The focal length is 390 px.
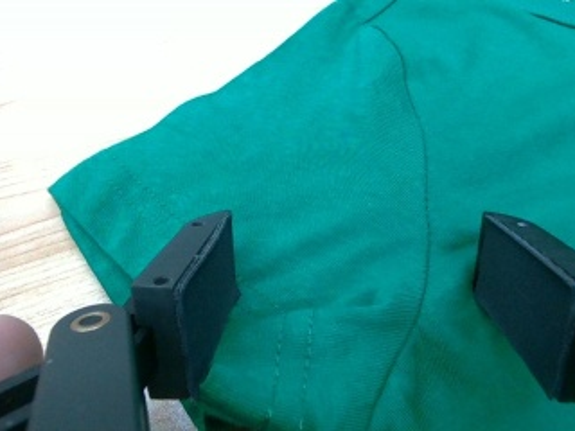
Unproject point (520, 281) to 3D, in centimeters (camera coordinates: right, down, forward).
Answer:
(4.5, 1.3, 7.2)

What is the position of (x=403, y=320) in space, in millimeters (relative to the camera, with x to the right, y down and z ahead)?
(26, 24, 86)

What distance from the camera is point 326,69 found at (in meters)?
0.14

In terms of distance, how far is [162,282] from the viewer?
68mm

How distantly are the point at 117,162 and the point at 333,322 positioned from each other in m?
0.08

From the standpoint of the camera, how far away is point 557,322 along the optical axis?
0.201ft

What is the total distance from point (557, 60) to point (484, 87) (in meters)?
0.04

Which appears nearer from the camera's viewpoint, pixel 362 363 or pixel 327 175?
pixel 362 363

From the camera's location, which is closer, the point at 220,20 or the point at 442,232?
the point at 442,232

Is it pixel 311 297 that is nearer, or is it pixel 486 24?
pixel 311 297

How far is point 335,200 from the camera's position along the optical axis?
0.10m

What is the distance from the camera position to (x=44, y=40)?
17.3 cm

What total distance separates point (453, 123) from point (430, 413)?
0.280ft

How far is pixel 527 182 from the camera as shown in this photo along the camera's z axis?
10.3 cm

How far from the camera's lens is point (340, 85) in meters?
0.13

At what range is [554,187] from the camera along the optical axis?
0.10 metres

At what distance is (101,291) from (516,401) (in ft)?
0.33

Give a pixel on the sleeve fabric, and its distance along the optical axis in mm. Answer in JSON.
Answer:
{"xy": [372, 162], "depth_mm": 111}
